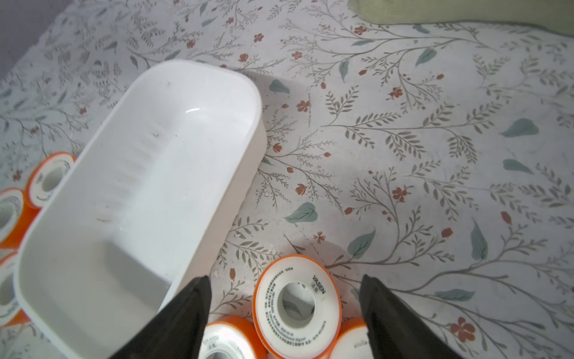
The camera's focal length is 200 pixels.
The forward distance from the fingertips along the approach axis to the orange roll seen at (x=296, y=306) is 5 cm.
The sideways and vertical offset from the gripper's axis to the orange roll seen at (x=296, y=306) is 1 cm to the right and 10 cm down.
